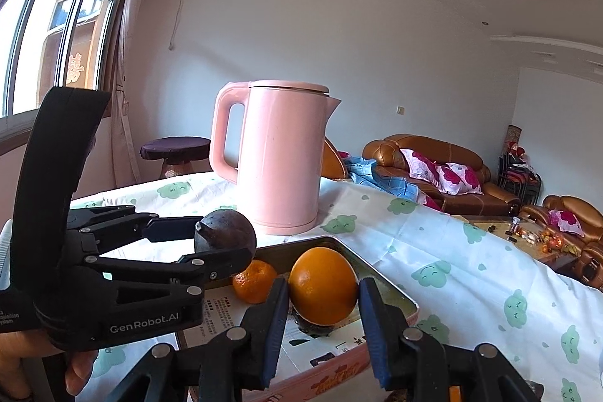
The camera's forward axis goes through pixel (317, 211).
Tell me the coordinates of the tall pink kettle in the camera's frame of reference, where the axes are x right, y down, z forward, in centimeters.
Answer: -6.3, -6.5, 35.9
